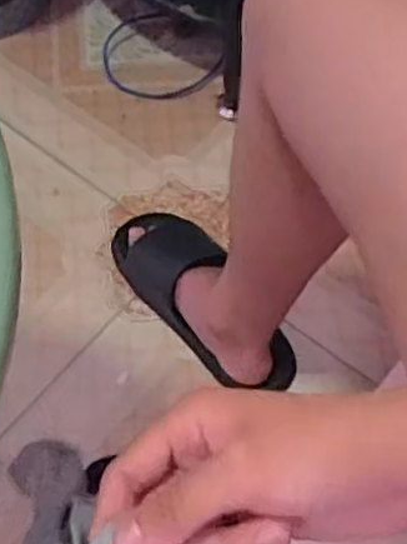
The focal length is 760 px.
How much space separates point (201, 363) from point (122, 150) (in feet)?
1.150

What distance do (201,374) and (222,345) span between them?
3.60 inches

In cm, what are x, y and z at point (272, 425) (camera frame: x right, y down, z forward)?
(2.7, 6.0, 29.9)

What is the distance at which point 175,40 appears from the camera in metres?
1.217

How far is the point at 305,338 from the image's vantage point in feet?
3.066

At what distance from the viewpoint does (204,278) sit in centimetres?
86.9

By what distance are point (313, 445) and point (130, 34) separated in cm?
104.1

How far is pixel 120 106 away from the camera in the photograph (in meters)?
1.135

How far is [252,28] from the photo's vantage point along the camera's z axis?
1.527 feet

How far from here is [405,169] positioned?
0.420 metres

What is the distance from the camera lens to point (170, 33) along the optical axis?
1.223 m

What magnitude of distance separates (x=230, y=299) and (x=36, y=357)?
0.284 meters

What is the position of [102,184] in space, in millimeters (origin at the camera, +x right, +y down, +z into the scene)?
(-142, -123, 1061)

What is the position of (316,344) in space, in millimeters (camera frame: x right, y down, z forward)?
(135, 87, 928)

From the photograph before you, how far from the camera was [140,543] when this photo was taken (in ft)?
0.958

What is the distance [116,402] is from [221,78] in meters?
0.530

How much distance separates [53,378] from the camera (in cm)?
89.1
